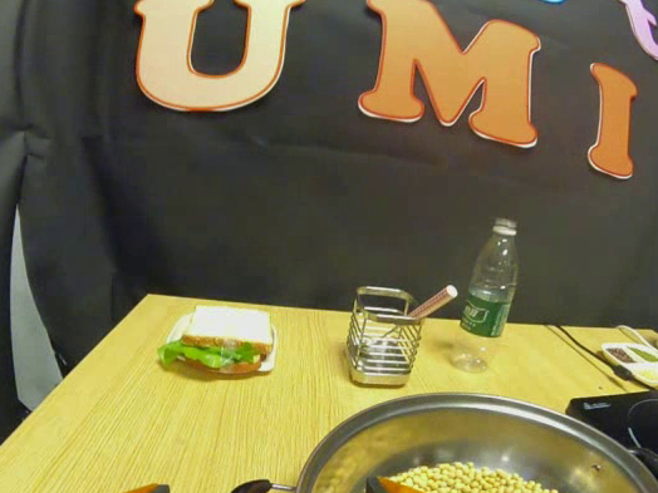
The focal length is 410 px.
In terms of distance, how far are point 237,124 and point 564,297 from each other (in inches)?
31.66

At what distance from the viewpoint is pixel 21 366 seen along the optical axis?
581 mm

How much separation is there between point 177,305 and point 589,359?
717mm

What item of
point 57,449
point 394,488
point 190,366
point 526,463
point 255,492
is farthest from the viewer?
point 190,366

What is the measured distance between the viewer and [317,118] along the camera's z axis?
0.694 metres

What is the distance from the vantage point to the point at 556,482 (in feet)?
0.818

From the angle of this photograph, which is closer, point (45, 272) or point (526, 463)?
point (526, 463)

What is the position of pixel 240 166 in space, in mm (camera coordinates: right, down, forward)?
(-156, -169, 706)

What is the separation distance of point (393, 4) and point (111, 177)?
2.196ft

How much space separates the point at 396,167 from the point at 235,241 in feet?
1.119

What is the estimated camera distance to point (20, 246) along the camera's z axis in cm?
58.4

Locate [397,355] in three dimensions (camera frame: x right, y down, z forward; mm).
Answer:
(85, 146, 462)

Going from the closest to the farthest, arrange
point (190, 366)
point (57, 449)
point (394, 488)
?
point (394, 488) < point (57, 449) < point (190, 366)

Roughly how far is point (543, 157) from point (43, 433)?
0.947 metres

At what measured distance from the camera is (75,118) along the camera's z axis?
24.81 inches

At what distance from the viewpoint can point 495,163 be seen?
0.742 meters

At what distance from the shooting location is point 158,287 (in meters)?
0.765

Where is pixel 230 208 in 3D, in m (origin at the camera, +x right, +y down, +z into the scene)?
(-0.180, -0.082, 0.726)

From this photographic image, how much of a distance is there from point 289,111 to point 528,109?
18.95 inches

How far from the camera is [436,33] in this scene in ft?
2.165

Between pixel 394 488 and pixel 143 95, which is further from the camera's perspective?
pixel 143 95

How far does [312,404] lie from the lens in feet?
1.304

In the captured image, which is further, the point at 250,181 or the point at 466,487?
the point at 250,181
